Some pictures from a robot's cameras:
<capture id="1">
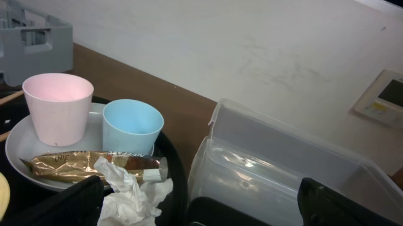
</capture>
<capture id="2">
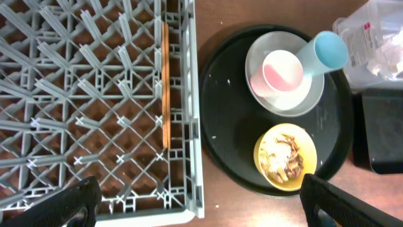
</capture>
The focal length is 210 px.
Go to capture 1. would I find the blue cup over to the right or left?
left
